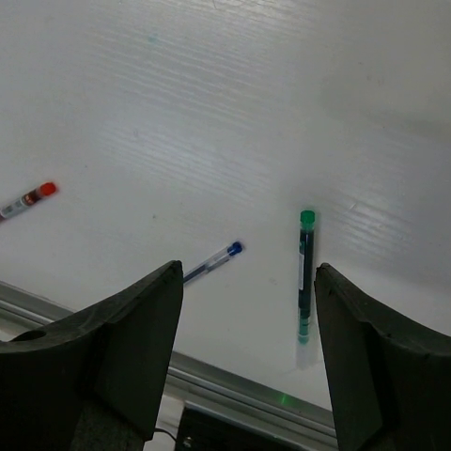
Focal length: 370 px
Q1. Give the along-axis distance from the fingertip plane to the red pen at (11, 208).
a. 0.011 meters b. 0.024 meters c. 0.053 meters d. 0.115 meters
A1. d.

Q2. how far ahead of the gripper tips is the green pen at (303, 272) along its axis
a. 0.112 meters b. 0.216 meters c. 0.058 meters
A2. c.

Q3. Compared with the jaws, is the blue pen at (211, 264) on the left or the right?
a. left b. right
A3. a.

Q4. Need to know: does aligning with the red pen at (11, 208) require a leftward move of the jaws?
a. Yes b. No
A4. a.

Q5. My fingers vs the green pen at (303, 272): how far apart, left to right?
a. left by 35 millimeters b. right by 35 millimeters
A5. b.

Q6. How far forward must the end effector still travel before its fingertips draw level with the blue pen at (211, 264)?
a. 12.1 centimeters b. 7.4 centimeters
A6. b.

